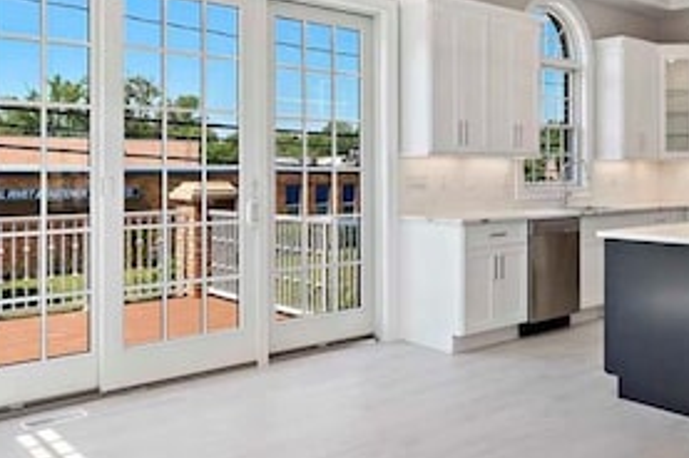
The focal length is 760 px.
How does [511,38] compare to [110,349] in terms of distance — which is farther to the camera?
[511,38]

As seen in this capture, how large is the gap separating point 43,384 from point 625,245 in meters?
3.25

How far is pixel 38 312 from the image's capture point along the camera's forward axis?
4.41m

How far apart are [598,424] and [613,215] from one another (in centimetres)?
292

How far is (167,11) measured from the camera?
461 centimetres

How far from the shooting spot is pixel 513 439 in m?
3.64

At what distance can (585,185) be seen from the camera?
22.9 ft

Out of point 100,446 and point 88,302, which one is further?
point 88,302

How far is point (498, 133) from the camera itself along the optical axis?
5.88m

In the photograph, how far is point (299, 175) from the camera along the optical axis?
5279mm

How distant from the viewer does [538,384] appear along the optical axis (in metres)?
4.50

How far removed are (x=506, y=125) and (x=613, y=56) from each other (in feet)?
5.65

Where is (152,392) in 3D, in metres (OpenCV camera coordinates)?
(-1.04, 0.90, 4.66)

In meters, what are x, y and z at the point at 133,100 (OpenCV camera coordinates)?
(-1.18, -0.75, 4.54)

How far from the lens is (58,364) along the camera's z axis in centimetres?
449

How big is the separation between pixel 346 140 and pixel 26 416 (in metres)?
2.58

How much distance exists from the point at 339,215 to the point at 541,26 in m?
2.45

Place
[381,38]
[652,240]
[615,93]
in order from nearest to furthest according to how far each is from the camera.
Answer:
1. [652,240]
2. [381,38]
3. [615,93]

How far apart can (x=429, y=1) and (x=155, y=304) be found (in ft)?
8.92

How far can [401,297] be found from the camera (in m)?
5.73

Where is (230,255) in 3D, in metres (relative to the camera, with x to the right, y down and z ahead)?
(-0.68, 0.14, 4.98)

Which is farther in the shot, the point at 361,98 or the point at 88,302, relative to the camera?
the point at 361,98

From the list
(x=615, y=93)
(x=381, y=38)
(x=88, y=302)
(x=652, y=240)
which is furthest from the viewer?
(x=615, y=93)
